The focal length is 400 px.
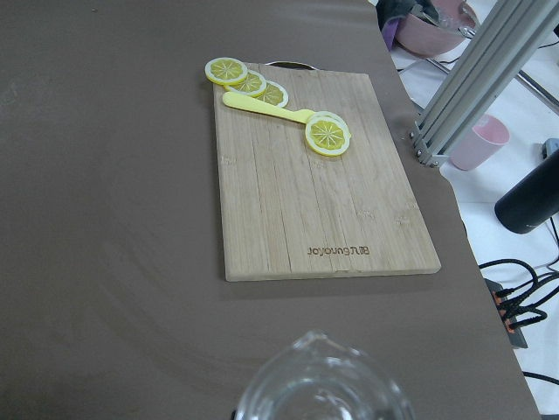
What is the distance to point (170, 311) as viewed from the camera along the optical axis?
37.5 cm

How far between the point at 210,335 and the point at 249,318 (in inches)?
1.57

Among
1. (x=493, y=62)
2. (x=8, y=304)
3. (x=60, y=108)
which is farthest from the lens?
(x=60, y=108)

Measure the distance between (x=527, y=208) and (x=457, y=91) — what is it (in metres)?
0.269

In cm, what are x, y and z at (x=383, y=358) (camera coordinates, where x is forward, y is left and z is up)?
(39.4, -10.1, -14.6)

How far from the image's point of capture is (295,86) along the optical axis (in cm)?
57.0

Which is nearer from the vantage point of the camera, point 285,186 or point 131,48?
point 285,186

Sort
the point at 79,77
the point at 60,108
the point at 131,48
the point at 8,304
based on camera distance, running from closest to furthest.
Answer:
the point at 8,304, the point at 60,108, the point at 79,77, the point at 131,48

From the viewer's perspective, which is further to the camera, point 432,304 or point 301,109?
point 301,109

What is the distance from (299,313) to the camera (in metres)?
0.401

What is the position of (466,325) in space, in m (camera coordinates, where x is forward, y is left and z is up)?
(0.435, -0.201, -0.126)

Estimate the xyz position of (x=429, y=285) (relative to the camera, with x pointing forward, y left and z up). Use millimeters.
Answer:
(453, -167, -86)

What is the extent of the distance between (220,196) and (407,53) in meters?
0.663

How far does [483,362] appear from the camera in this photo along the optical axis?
415 millimetres

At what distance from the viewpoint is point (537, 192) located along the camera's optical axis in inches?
24.02

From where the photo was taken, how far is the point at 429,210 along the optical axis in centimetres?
50.8

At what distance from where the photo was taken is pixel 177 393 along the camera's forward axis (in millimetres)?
338

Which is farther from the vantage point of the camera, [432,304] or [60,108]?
[60,108]

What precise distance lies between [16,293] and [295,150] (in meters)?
0.325

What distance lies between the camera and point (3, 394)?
1.018 ft

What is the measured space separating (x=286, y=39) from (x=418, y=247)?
40.5cm

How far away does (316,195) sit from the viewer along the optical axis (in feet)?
1.535

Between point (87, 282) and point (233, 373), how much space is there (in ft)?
0.517
